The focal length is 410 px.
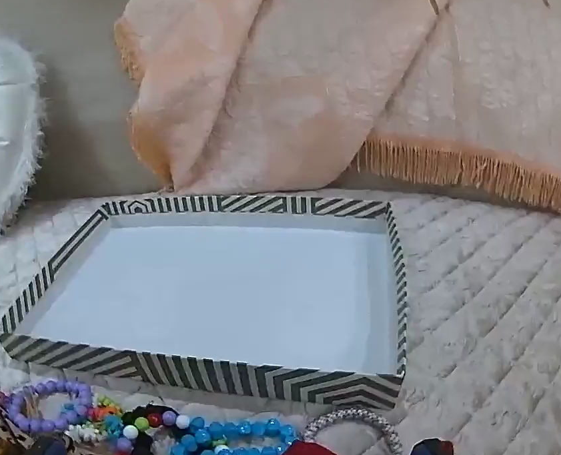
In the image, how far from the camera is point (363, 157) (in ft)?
1.644

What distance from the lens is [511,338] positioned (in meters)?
0.295

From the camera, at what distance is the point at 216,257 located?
0.408 m

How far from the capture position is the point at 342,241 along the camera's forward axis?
42.2cm

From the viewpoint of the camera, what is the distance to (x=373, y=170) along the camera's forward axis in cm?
51.1

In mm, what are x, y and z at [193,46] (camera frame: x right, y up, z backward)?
(-100, 236, -481)

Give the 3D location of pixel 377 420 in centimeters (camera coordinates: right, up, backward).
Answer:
(6.4, -11.8, -23.3)

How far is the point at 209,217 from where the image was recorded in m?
0.459

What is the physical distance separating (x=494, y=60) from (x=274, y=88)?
27.7 centimetres

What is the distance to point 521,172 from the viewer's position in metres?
0.468

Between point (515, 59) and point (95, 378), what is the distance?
1.871 ft

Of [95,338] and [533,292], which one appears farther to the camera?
[533,292]

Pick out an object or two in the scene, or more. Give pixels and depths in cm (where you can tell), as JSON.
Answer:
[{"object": "silver hair tie", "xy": [361, 434]}, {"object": "peach fringed blanket", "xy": [361, 54], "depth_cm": 45.0}, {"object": "blue bead bracelet", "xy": [228, 447]}, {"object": "empty striped tray", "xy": [201, 370], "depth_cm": 25.0}, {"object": "purple bead bracelet", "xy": [51, 404]}]

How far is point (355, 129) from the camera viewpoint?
476mm

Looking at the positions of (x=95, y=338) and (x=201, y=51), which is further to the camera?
(x=201, y=51)

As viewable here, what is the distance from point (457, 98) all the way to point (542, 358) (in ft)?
1.011

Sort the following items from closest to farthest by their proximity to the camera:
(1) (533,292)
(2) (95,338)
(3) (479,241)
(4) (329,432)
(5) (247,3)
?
(4) (329,432) → (2) (95,338) → (1) (533,292) → (3) (479,241) → (5) (247,3)

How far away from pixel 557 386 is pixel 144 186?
1.951 feet
